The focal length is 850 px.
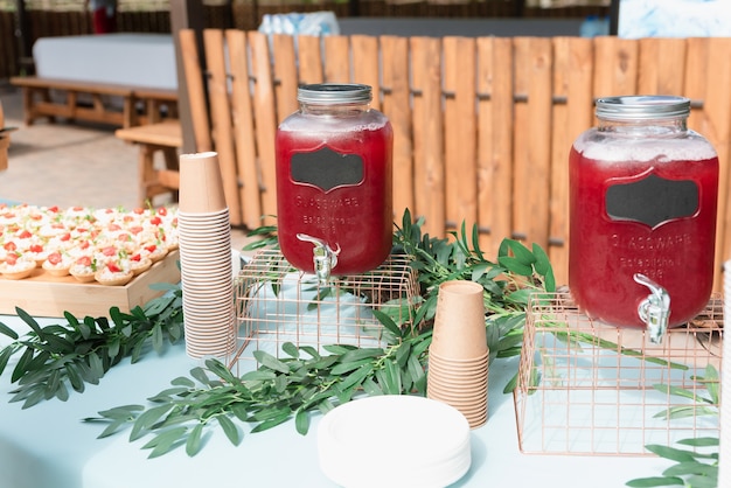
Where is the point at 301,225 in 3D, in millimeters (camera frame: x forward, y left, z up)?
(1298, 97, 28)

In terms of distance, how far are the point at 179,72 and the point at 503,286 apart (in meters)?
3.92

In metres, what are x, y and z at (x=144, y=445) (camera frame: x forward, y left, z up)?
(1.20, 0.31, -0.28)

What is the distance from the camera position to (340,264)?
1.32 m

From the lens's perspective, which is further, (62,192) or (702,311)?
(62,192)

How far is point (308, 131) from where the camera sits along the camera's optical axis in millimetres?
1247

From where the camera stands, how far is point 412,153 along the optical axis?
4.23 m

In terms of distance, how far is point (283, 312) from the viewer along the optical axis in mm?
1584

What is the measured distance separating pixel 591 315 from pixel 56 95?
9560 mm

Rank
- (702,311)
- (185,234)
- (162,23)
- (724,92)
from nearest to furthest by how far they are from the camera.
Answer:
(702,311) → (185,234) → (724,92) → (162,23)

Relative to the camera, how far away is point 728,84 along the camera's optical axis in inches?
131

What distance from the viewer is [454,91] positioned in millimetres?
3971

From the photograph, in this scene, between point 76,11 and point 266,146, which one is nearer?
point 266,146

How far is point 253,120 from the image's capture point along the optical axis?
477 cm

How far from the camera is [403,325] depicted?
1.42 m

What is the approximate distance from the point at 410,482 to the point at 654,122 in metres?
0.53

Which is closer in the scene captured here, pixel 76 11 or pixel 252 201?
pixel 252 201

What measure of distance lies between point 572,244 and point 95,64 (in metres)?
8.31

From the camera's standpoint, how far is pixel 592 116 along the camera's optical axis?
3641mm

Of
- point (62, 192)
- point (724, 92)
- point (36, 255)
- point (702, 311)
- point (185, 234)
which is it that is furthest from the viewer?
point (62, 192)

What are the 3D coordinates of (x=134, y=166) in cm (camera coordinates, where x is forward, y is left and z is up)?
(739, 201, 68)

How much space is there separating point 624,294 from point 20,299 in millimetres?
1185

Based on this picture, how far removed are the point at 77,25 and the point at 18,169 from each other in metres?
6.47
